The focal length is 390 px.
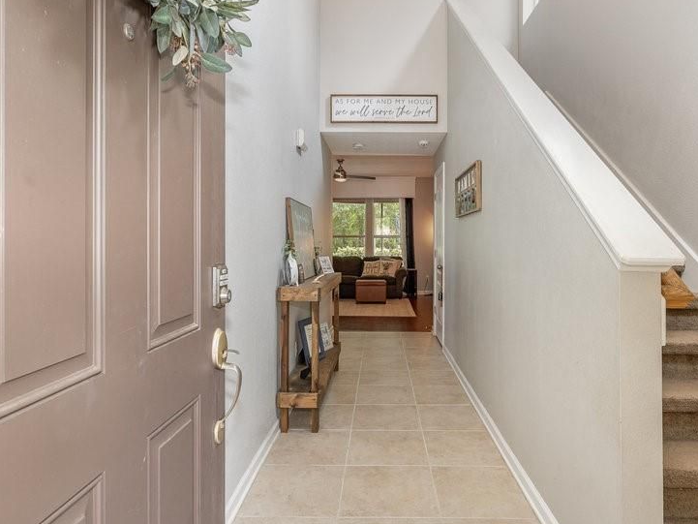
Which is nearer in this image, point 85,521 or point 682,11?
point 85,521

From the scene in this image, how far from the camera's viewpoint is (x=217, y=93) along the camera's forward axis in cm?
106

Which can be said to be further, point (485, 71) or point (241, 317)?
point (485, 71)

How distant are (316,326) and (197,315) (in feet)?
5.02

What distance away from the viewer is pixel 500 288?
7.46 feet

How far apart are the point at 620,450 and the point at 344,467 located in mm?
1451

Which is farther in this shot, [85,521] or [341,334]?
[341,334]

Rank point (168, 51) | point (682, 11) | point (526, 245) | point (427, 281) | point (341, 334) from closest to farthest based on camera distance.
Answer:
1. point (168, 51)
2. point (526, 245)
3. point (682, 11)
4. point (341, 334)
5. point (427, 281)

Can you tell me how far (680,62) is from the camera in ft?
7.51

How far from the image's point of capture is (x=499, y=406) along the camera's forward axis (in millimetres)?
2321

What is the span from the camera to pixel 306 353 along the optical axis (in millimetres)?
3095

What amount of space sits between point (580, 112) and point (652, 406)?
3.36m

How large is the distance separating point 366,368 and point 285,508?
204cm

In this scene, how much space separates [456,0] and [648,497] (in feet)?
14.3

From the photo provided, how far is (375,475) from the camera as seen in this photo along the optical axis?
2107 millimetres

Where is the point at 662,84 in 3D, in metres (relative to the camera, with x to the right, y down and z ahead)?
(2.12, -1.20, 2.44)

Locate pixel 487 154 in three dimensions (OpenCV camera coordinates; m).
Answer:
(0.94, -0.73, 2.52)

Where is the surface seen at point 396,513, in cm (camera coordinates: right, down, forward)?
(23, 117, 182)

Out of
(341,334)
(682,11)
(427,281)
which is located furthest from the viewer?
(427,281)

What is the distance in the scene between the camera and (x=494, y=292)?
2.41 m

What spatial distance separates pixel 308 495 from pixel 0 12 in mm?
2092

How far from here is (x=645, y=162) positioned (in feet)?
8.65

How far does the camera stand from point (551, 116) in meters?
1.81
